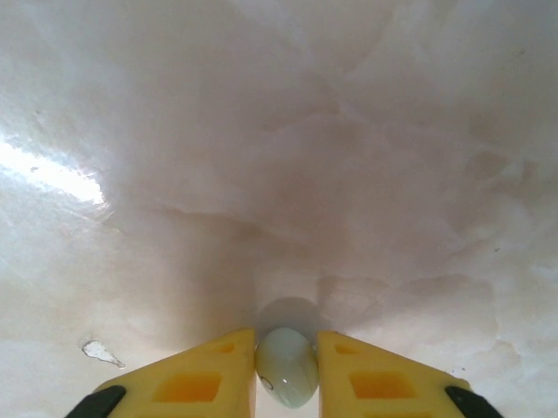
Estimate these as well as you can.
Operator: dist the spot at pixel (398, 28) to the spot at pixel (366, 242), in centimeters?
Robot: 4.5 centimeters
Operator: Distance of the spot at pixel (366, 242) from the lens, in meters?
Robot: 0.085 meters
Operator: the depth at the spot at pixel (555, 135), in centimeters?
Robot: 7.9 centimeters
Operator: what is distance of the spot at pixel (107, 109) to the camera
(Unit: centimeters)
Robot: 6.2 centimeters
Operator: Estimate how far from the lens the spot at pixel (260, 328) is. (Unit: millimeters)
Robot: 94 millimeters
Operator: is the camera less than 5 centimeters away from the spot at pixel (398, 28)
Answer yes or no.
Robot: no
